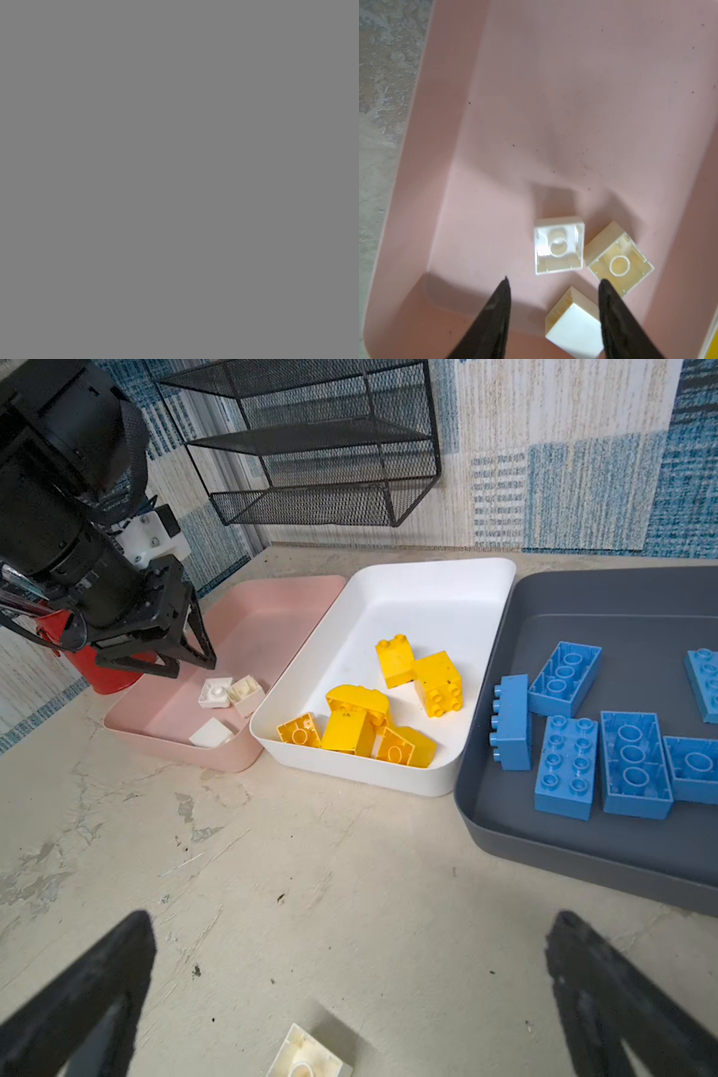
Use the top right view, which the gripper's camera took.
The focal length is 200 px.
the tray cubes at [558, 248] forward distance from tips along the gripper's axis (cm) = 3.9
the tray cubes at [558, 248] lateral position vs fingertips (cm; count right as positive) = 0.4
